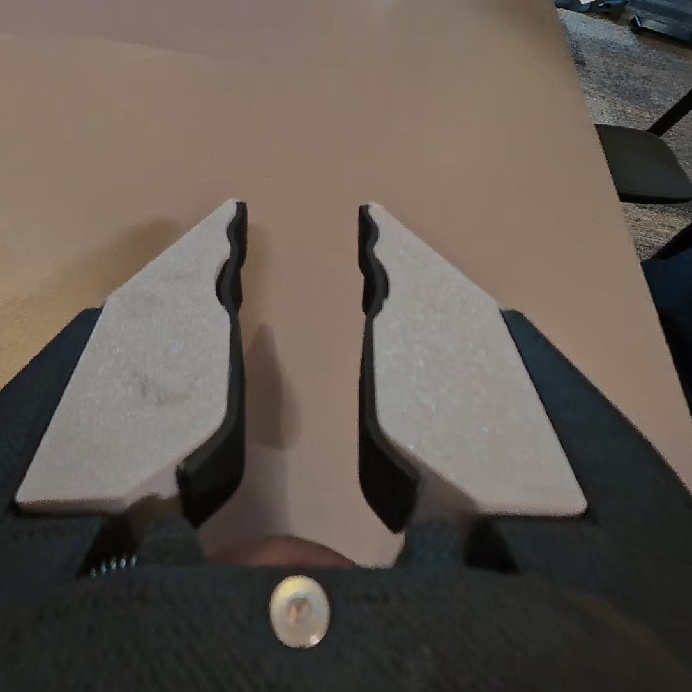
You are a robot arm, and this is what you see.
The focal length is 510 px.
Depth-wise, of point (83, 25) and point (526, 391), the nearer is point (526, 391).
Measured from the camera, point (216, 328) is 0.088 m away.
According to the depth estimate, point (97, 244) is 0.179 m from the camera.
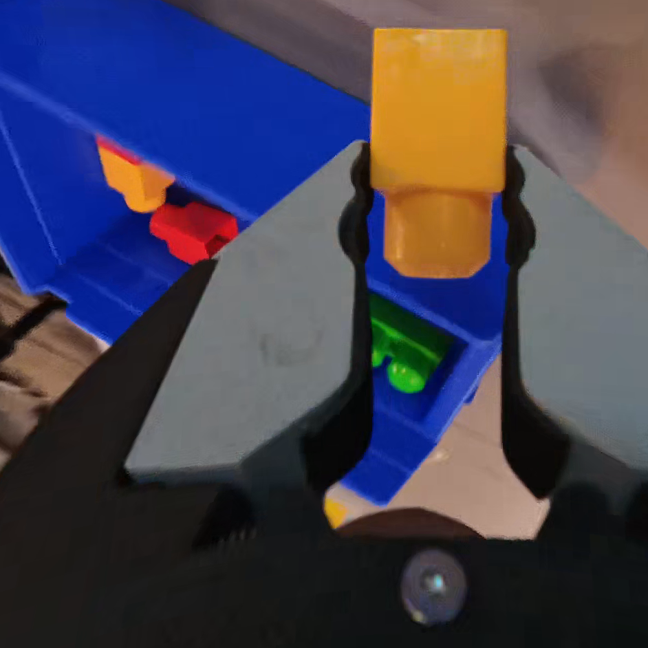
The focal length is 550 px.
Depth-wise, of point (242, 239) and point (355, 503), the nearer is point (242, 239).
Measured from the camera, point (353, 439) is 0.081 m away.
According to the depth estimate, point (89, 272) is 0.431 m from the camera.
